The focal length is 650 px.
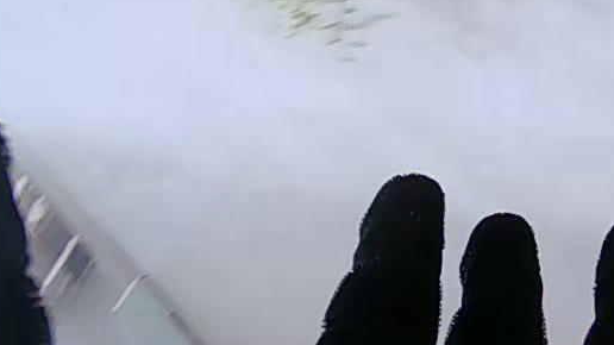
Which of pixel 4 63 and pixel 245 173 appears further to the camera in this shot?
pixel 4 63

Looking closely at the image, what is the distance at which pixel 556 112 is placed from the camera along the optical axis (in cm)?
63.8

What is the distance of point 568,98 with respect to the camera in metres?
0.632

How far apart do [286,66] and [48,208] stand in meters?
0.416

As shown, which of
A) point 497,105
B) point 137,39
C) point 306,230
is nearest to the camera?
point 497,105

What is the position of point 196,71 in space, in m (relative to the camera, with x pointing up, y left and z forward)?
(0.134, 0.137, 0.907)

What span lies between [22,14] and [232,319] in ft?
1.925

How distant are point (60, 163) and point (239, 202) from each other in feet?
1.014

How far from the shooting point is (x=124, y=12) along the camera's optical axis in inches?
38.64

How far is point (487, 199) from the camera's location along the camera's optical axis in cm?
67.5

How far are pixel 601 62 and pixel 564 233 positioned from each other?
180 millimetres

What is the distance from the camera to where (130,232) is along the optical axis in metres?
0.940

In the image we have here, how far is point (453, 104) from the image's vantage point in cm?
70.6

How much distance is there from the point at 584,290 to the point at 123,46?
0.701 meters

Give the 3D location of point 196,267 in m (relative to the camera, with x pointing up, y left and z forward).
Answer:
(-0.116, 0.128, 0.877)

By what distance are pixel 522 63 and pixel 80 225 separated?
0.645 metres

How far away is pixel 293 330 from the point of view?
0.789 m

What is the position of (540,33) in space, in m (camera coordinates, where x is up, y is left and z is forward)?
(0.147, -0.248, 0.652)

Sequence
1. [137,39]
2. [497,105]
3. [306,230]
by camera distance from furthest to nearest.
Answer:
[137,39] > [306,230] > [497,105]

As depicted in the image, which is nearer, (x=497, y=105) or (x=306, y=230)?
(x=497, y=105)

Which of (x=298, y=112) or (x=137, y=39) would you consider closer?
(x=298, y=112)

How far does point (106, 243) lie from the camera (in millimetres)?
959

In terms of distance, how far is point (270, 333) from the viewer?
0.806 m
